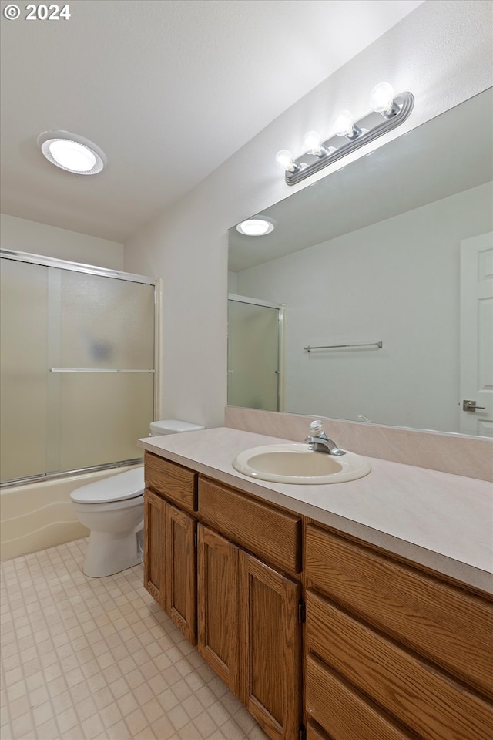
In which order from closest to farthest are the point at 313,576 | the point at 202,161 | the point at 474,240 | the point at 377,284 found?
1. the point at 313,576
2. the point at 474,240
3. the point at 377,284
4. the point at 202,161

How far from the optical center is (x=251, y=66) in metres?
1.42

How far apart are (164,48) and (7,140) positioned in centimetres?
109

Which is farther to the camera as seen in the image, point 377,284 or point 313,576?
point 377,284

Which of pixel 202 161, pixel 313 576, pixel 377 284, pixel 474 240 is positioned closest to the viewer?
pixel 313 576

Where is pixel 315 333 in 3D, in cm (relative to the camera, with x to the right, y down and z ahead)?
(31, -17, 154)

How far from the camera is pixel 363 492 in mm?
899

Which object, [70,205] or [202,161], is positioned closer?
[202,161]

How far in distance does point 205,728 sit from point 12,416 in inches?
79.8

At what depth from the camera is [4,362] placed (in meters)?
2.22

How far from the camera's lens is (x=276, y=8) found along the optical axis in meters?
1.20

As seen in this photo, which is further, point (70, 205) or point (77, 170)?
point (70, 205)

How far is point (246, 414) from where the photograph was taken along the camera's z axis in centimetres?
185

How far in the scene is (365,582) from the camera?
0.70 metres

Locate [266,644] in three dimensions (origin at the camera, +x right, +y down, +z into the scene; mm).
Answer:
(57, 764, 940)

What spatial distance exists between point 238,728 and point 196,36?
2444 millimetres

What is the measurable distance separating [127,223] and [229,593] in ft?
9.21

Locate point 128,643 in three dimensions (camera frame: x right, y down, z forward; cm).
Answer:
(-50, 115, 141)

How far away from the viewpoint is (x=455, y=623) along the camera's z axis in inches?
22.6

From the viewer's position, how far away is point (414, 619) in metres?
0.62

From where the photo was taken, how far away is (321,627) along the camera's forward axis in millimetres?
795

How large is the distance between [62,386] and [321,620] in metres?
2.25

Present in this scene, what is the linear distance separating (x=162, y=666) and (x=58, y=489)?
4.64ft
